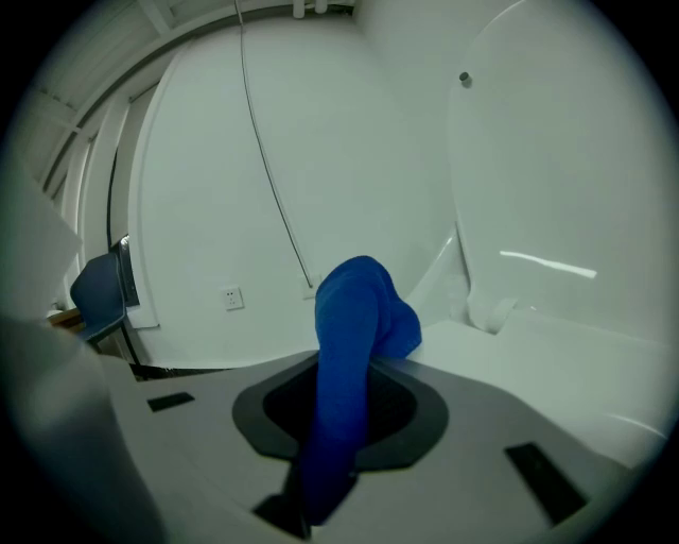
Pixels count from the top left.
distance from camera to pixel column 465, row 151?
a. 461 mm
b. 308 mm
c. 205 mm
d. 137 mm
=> d
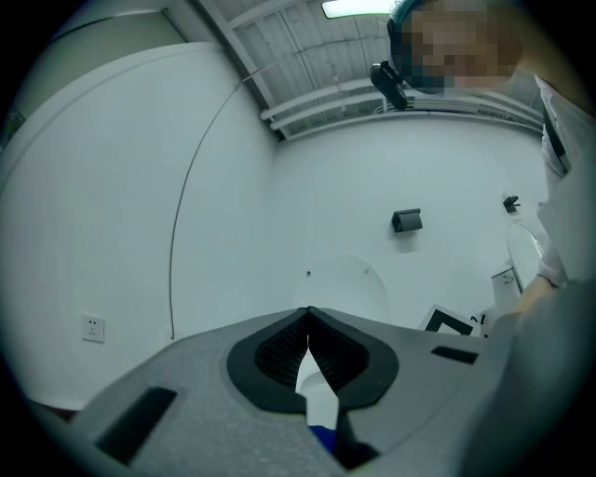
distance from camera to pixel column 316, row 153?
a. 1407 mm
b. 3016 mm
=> a
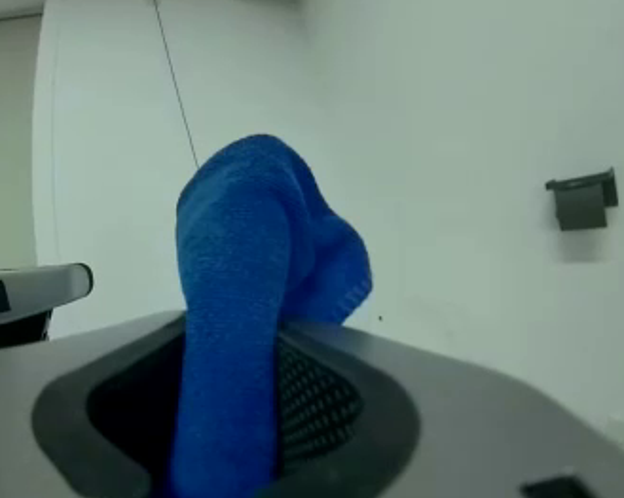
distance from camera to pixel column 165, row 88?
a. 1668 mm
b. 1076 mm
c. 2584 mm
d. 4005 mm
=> b
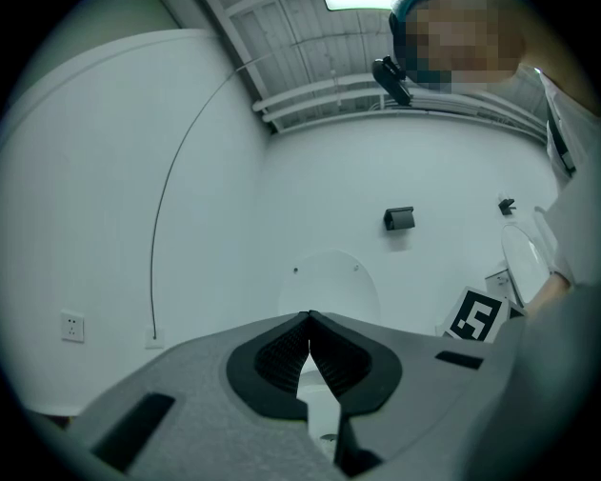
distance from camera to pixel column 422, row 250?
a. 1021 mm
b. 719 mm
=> b
